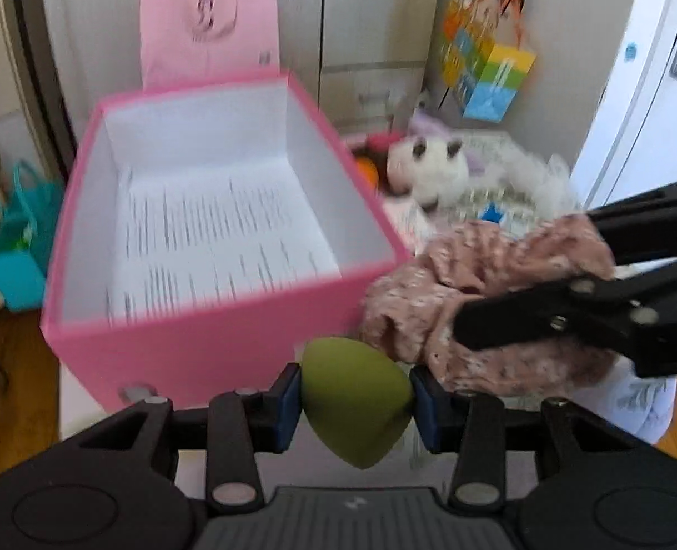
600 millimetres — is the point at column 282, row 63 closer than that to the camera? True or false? False
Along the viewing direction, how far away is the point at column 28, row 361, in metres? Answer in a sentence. The z-distance from the camera to the point at column 28, row 361 is 0.964 metres.
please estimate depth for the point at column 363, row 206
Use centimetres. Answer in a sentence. The z-distance from the camera to the point at column 363, row 206 is 27.6 centimetres.
